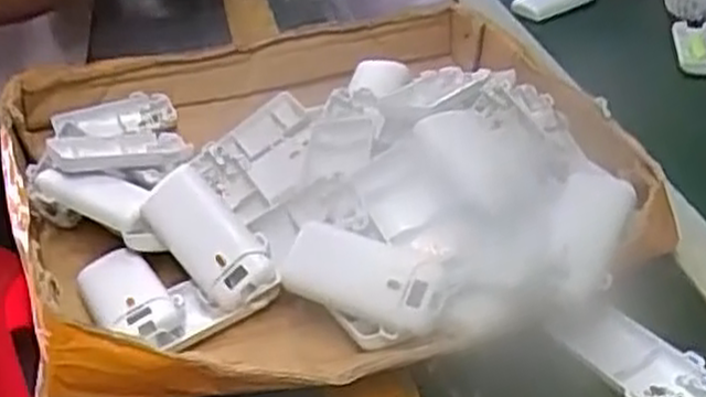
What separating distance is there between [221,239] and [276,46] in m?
0.284

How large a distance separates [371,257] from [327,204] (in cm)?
4.7

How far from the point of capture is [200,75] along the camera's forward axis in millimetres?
727

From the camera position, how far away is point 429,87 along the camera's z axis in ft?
2.041

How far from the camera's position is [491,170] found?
1.723 ft

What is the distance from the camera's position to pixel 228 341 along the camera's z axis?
516mm

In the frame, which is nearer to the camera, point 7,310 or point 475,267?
point 475,267

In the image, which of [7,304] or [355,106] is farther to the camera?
[7,304]

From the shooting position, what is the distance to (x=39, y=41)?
883 mm

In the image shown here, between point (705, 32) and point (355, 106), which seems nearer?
point (355, 106)

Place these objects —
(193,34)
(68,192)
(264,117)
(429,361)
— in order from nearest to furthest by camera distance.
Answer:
(429,361), (68,192), (264,117), (193,34)

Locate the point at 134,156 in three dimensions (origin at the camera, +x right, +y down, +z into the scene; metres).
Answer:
(-0.146, -0.028, 0.576)

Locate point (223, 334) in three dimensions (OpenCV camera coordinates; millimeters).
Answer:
(-77, 81, 512)

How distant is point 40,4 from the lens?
0.856m

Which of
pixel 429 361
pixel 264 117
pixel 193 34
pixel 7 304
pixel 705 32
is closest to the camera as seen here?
pixel 429 361

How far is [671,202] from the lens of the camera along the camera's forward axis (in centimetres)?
52.2

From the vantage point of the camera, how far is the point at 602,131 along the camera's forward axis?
583mm

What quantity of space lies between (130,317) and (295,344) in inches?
3.69

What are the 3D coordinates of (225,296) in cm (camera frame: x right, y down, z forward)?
(-7.4, 5.7, 50.2)

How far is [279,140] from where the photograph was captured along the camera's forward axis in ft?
1.969

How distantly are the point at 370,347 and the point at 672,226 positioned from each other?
0.209 metres

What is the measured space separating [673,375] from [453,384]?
119mm

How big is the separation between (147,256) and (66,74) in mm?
224
